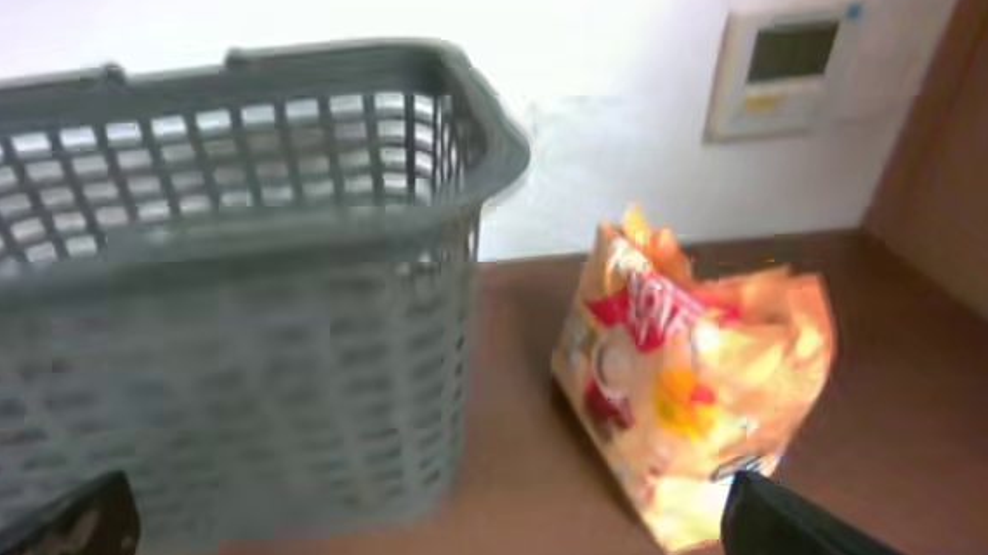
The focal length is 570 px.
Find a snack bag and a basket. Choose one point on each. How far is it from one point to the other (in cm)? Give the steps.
Snack bag: pixel (693, 358), depth ≈ 33.0 cm
Basket: pixel (334, 160), depth ≈ 49.0 cm
Difference in the image plane ≈ 28.5 cm
Depth difference = 49.0 − 33.0 = 16.0 cm
Total distance = √(difference in the image plane² + depth difference²) = √(28.5² + 16.0²) = 32.7 cm
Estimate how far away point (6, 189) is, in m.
0.46
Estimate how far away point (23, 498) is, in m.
0.32
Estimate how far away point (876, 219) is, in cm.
67.1
